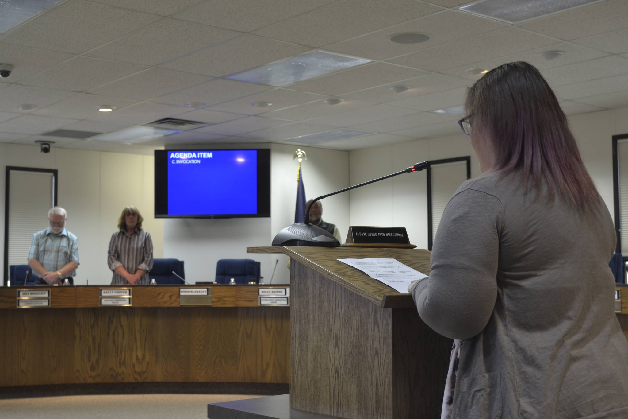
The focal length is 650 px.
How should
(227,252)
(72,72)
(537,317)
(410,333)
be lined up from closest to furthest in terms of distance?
(537,317), (410,333), (72,72), (227,252)

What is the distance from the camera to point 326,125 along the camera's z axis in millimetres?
7875

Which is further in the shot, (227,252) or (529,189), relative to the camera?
(227,252)

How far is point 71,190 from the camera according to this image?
9516 millimetres

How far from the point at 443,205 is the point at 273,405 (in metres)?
7.10

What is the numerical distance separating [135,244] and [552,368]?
5.53 meters

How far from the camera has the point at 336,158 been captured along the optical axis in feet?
32.2

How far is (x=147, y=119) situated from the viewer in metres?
7.38

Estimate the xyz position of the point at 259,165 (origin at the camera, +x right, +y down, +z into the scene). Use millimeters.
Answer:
(-736, -589, 8734)

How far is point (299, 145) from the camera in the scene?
928 cm

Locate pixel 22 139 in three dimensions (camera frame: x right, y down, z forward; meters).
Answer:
(-3.91, -0.93, 8.67)

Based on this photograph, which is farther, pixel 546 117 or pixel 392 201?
pixel 392 201

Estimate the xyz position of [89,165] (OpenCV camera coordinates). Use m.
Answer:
(-3.37, -0.66, 9.70)

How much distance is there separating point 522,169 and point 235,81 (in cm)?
485

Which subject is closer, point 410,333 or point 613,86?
point 410,333

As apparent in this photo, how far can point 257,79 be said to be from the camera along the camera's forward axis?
18.6ft

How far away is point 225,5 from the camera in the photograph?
12.7 ft

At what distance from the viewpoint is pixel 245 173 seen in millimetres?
8711

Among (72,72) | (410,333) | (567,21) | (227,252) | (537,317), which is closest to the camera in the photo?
(537,317)

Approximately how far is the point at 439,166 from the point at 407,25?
468cm

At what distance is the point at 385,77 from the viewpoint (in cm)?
560

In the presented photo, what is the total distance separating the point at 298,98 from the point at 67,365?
3.22 metres

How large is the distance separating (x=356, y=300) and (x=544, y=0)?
121 inches
